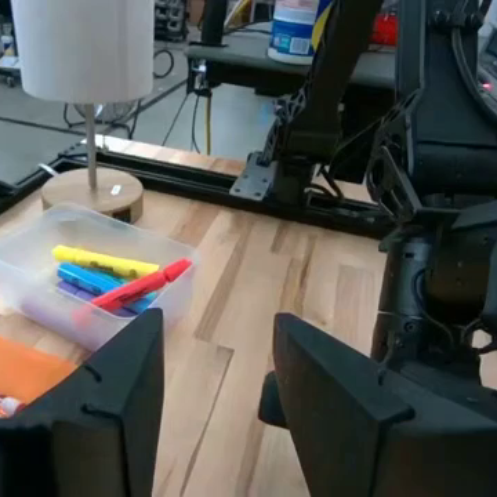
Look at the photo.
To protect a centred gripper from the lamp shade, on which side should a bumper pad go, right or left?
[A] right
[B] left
B
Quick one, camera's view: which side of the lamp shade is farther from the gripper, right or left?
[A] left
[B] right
A
